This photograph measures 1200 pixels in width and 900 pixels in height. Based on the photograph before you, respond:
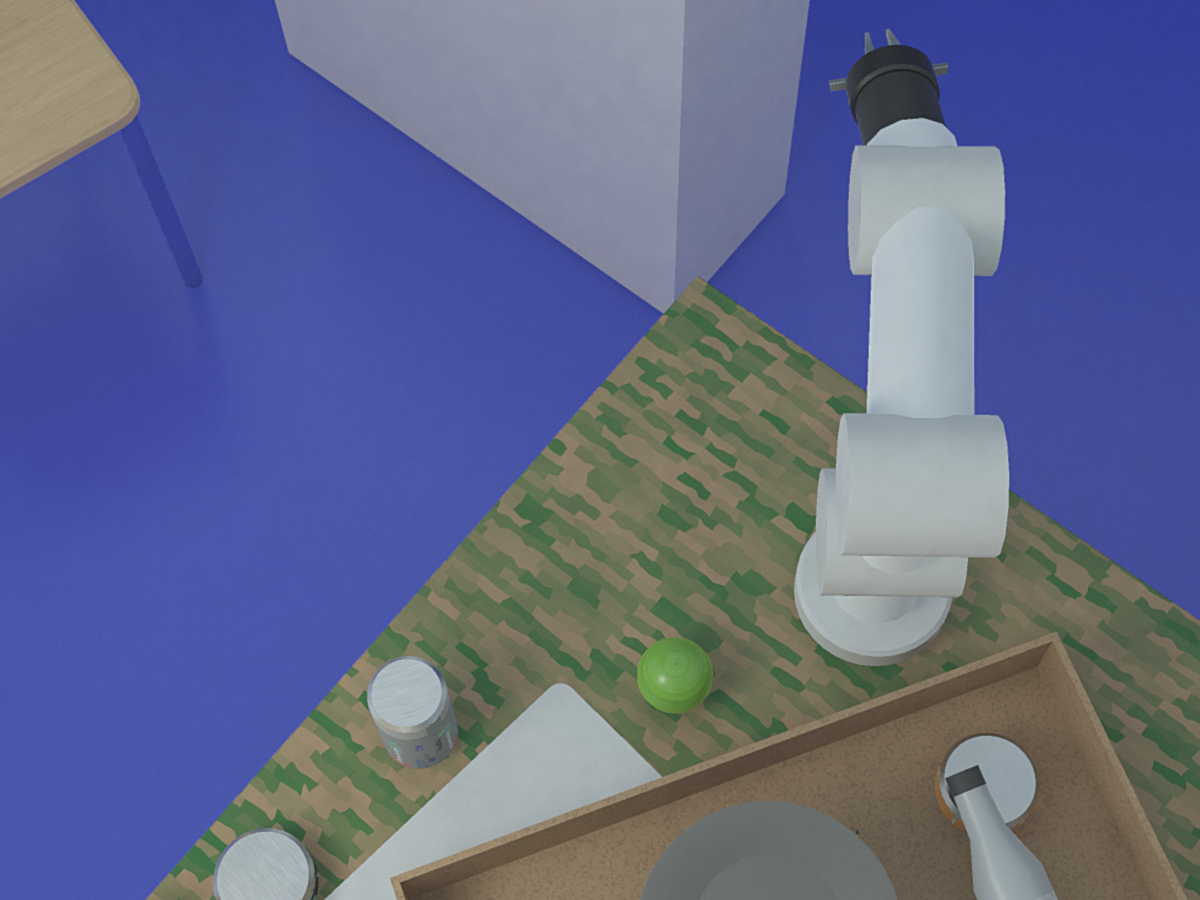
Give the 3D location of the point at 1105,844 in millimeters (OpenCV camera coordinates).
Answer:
(432, 337, 1726)

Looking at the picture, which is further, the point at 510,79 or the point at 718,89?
the point at 510,79

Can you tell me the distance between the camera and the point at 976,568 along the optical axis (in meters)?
1.835

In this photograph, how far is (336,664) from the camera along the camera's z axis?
2687mm

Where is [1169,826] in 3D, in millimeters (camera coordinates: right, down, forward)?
(489, 324, 1736)

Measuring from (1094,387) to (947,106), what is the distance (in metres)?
0.499

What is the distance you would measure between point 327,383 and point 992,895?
147.6cm

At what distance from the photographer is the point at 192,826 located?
8.535 feet

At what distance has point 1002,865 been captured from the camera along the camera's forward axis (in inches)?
64.64

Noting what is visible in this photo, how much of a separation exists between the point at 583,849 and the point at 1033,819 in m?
0.387

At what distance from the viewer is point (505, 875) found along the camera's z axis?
1.724 metres

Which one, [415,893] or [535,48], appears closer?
[415,893]

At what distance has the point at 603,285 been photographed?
2912 mm

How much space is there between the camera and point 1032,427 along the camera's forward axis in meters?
2.810

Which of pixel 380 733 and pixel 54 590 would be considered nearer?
pixel 380 733

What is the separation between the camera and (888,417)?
4.921ft

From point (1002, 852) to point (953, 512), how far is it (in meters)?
0.345
